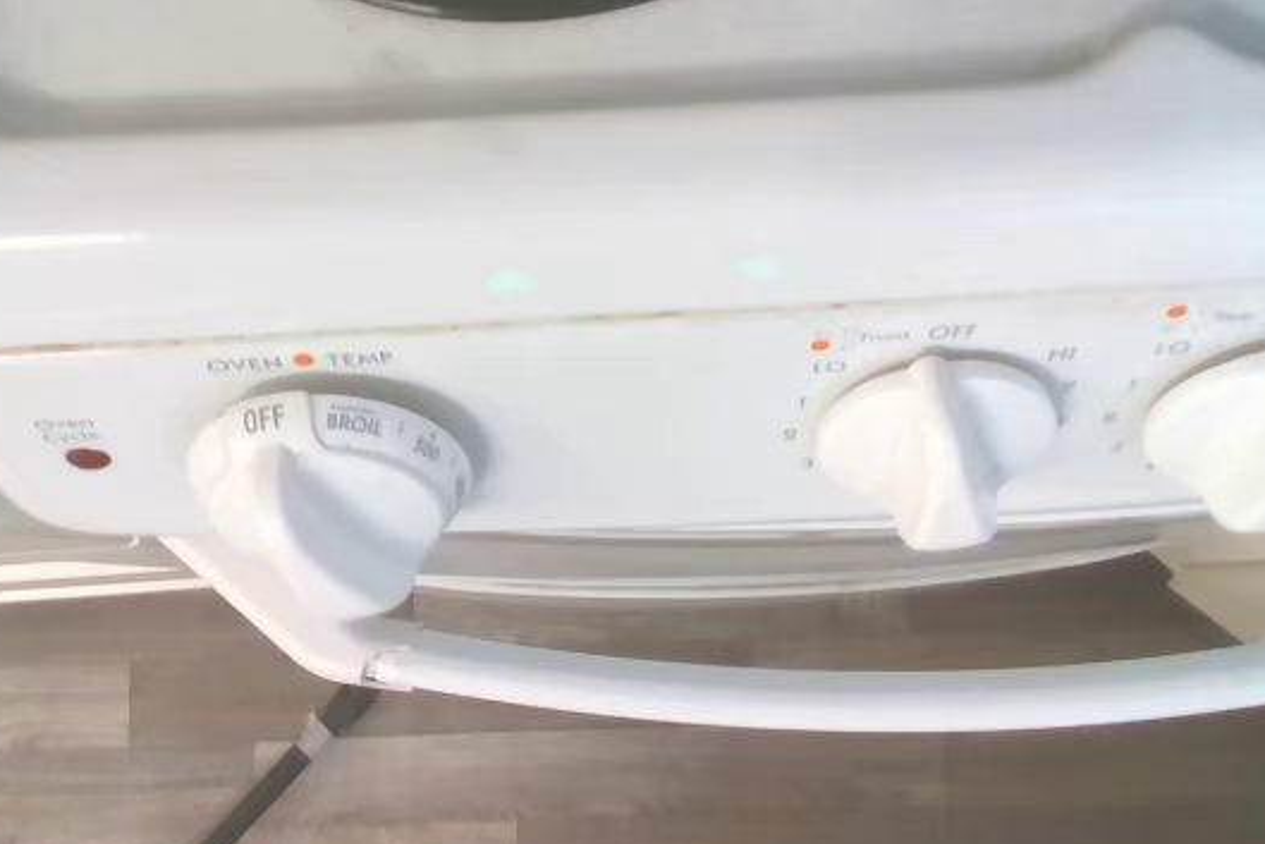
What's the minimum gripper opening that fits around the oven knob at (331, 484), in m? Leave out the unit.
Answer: 0.054
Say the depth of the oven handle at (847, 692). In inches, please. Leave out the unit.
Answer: 15.4
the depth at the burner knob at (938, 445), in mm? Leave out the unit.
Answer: 286
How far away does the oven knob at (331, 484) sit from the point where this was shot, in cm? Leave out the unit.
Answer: 29.7
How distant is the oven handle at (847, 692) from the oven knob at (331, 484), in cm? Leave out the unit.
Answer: 17.0
